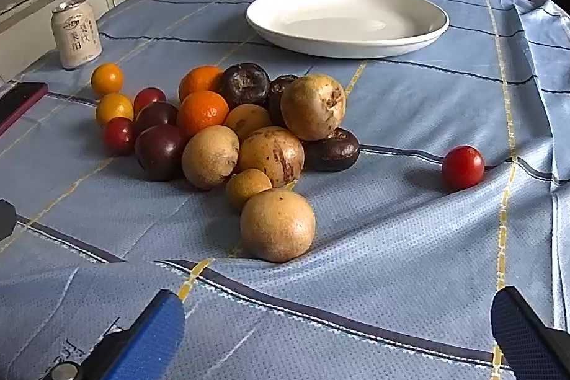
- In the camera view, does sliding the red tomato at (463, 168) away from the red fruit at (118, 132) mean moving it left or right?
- right
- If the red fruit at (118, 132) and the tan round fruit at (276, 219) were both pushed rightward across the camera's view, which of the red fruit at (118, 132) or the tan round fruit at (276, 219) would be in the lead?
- the tan round fruit
